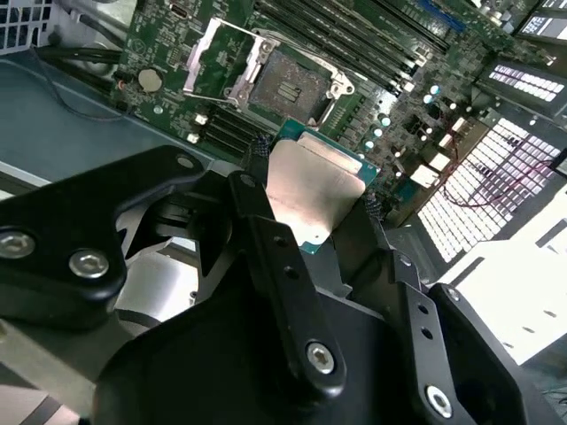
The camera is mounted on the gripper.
From where the picture was taken, the cpu at <315, 186> is about 146 millimetres away.
Of the point at <333, 312> and the point at <57, 79>, the shallower in depth is the point at <333, 312>.
From the look of it, the point at <117, 240> is 71 millimetres from the camera.
